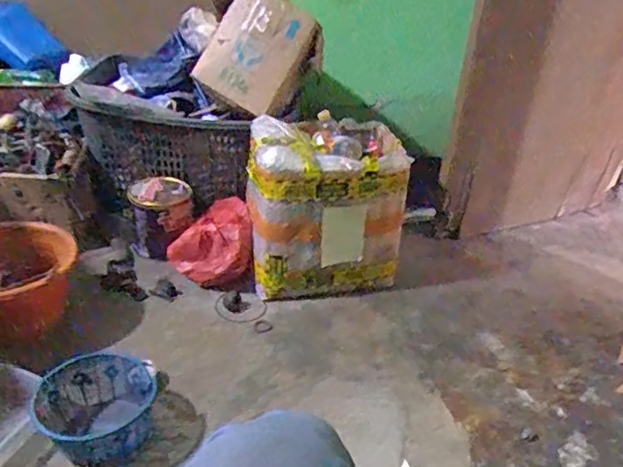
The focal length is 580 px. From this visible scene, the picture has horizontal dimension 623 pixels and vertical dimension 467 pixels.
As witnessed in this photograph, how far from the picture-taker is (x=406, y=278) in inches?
55.73

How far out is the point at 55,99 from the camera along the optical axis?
4.418 feet

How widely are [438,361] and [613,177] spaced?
1.009 metres

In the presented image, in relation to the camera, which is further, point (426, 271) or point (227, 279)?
point (426, 271)

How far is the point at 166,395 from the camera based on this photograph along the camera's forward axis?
3.420 feet

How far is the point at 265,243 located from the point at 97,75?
0.626 m

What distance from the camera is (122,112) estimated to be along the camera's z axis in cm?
133.5

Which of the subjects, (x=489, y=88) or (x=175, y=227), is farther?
(x=489, y=88)

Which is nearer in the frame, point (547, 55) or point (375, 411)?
point (375, 411)

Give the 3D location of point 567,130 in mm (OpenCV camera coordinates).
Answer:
(743, -299, 1647)

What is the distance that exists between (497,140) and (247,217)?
779mm

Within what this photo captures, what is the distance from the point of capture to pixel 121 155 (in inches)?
55.32

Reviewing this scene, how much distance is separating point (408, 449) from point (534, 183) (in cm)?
99.1

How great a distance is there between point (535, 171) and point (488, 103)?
0.921 feet

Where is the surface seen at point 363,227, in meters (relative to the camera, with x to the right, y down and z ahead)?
(0.114, -0.013, 1.259)

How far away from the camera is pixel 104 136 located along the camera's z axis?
1370 millimetres

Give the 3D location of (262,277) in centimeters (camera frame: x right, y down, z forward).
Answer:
(-10.8, 9.8, 128.7)

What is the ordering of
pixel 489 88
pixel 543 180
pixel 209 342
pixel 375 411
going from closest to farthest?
pixel 375 411, pixel 209 342, pixel 489 88, pixel 543 180

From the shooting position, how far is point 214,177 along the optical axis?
146.6cm

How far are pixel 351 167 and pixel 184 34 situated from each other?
0.664 m

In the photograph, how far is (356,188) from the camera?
3.935 feet

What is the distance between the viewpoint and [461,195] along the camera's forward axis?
64.30 inches

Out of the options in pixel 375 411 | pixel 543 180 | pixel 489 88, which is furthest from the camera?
pixel 543 180
